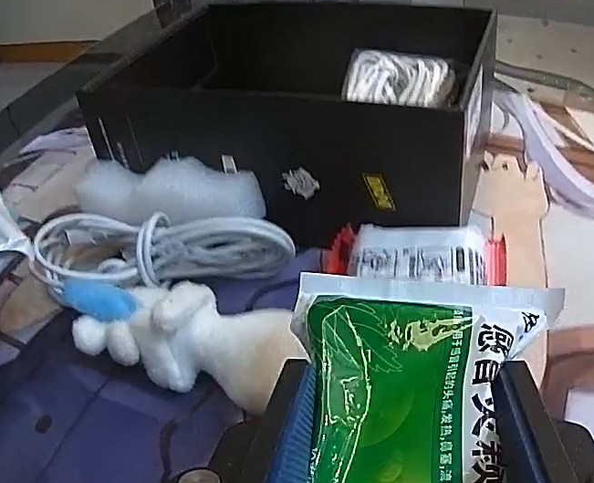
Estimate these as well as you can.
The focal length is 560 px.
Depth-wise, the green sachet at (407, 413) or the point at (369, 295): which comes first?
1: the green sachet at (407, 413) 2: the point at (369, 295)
1
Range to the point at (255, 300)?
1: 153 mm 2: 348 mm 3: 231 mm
3
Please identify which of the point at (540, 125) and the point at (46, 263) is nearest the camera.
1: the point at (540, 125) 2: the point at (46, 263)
2
